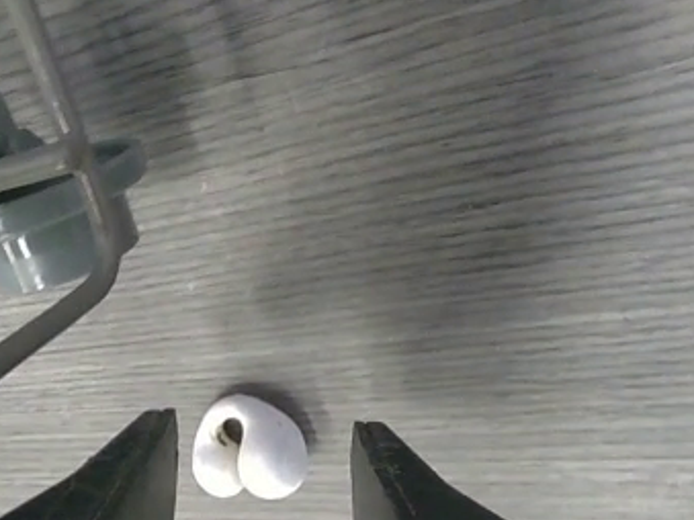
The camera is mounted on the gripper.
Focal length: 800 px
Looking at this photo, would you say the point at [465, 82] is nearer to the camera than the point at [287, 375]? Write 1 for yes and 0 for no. 1
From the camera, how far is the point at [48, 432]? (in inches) 7.8 in or so.
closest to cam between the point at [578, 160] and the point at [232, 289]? The point at [578, 160], by the look of it.
